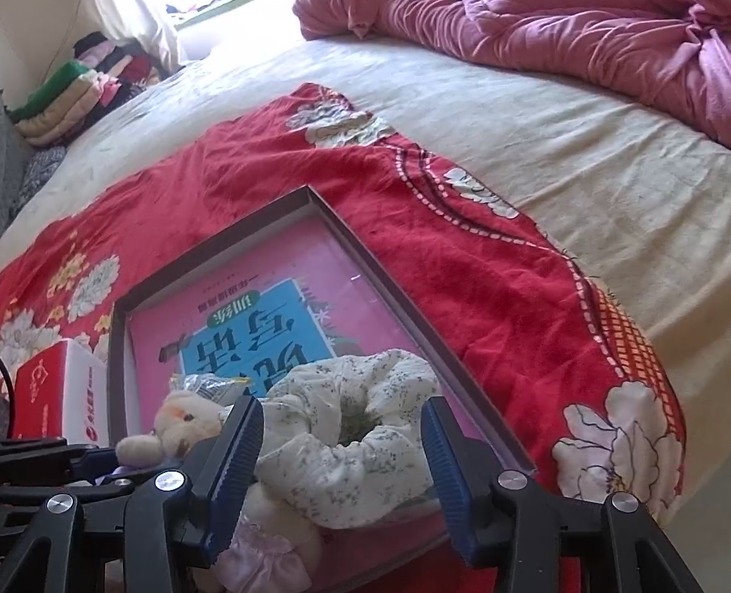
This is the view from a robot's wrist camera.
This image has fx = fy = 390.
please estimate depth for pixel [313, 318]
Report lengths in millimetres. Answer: 284 mm
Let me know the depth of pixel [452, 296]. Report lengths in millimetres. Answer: 266 mm
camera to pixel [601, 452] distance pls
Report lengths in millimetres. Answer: 167 mm
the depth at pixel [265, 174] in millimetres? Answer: 426 mm
